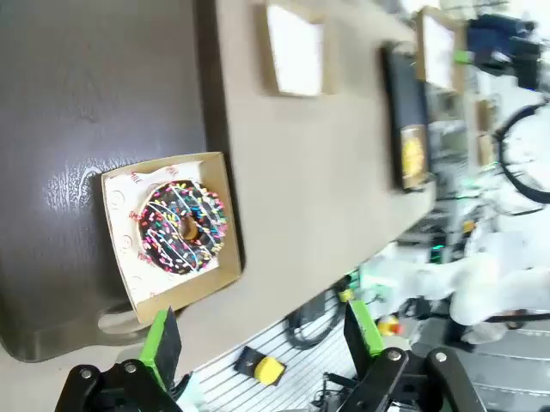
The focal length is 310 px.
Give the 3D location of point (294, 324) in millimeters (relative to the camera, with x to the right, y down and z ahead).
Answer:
(57, 258, 688)

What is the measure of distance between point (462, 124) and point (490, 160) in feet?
1.206

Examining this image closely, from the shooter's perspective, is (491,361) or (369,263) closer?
(369,263)

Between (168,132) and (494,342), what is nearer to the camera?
(168,132)

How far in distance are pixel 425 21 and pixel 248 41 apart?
30.2 centimetres

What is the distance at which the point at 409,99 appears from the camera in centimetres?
74.5

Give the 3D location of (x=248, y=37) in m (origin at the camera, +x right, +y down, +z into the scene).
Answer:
(-0.029, -0.244, 0.388)

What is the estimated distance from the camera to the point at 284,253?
46.0cm

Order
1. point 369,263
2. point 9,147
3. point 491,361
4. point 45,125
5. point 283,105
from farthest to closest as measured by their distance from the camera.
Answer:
point 491,361
point 369,263
point 283,105
point 45,125
point 9,147

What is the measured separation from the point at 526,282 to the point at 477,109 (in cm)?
192.3

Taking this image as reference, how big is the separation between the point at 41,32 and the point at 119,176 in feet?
0.561

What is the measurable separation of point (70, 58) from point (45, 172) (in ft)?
0.364

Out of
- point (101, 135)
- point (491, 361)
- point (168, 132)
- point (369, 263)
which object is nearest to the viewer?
point (101, 135)

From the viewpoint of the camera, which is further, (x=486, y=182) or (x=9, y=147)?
(x=486, y=182)

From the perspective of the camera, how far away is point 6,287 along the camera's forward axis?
0.656 ft

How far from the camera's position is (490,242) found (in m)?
2.055

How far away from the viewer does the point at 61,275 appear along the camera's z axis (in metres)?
0.240

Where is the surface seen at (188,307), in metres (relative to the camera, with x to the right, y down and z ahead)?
(-0.095, 0.112, 0.345)

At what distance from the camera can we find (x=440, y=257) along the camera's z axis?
231.5cm

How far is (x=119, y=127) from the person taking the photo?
27.3 cm

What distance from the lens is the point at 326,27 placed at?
461 mm

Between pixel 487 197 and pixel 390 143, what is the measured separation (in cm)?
187.7

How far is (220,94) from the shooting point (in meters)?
0.329
